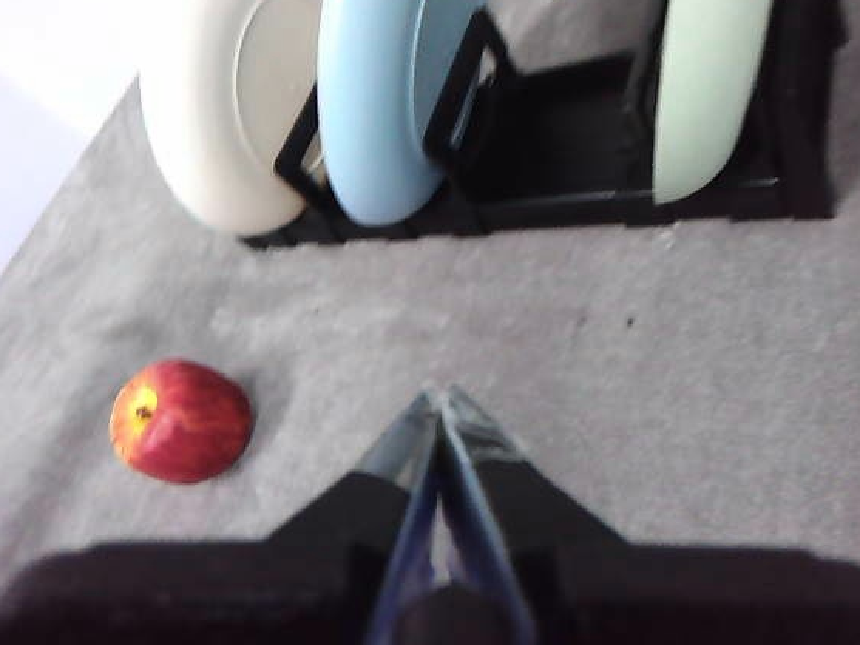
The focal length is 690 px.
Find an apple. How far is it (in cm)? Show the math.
Location: (181, 420)
Edges: (114, 400), (247, 444)
Size in the image = sqrt((247 - 114)^2 + (444 - 400)^2) = 140 px
True size: about 8.1 cm
Distance = focal length * true size / size in the image = 690 * 8.1 / 140 = 39.9 cm
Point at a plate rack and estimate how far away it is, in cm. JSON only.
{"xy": [584, 136], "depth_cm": 40.7}
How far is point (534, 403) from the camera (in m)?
0.332
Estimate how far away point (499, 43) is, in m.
0.421
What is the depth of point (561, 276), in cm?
36.5
